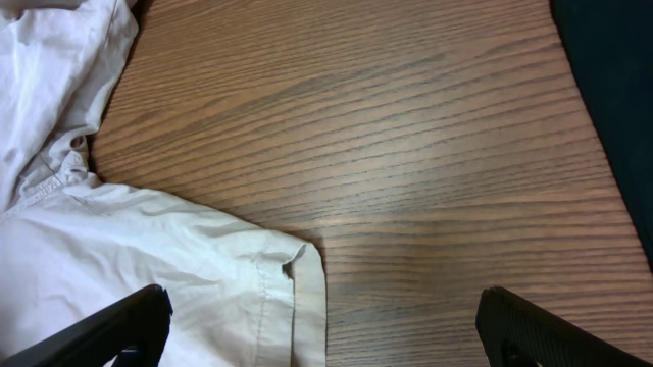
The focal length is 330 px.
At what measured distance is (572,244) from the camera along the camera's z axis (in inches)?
9.28

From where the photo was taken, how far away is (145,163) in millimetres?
313

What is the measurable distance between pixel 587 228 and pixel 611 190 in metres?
0.03

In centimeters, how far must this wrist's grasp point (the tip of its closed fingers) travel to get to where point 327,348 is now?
20.1

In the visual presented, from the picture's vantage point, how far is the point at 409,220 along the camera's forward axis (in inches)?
10.25

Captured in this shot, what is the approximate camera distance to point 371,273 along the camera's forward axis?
0.26 meters

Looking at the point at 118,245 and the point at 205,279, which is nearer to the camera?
the point at 205,279

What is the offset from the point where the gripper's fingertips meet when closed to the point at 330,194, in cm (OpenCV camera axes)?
(0.6, -2.5, 18.0)

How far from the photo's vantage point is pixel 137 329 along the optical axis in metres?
0.08

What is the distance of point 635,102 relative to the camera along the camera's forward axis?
228mm

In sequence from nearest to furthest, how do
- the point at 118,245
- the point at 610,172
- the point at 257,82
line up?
the point at 610,172, the point at 257,82, the point at 118,245

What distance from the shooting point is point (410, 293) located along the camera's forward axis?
0.26m

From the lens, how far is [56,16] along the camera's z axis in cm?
31.8

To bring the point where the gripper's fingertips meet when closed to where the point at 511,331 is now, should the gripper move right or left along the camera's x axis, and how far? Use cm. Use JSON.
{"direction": "right", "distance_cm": 4.5}

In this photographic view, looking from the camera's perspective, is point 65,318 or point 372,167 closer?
point 372,167

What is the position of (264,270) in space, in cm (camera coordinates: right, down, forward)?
(-5.0, 7.6, 28.2)

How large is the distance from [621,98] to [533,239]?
115 mm

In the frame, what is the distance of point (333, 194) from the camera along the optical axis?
0.899ft

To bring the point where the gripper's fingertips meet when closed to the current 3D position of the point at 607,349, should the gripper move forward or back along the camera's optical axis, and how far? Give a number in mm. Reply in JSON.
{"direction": "back", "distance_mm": 36}

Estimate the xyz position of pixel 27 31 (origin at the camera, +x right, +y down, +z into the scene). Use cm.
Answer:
(-28.7, -14.7, 31.8)

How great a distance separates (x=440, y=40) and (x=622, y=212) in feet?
0.59

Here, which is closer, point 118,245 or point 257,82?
point 257,82

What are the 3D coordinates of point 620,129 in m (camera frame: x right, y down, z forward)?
(0.208, -0.037, 0.230)

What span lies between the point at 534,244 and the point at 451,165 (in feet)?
0.27

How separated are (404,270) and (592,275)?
0.426 feet

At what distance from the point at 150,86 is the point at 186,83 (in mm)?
39

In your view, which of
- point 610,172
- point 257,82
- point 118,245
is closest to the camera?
point 610,172
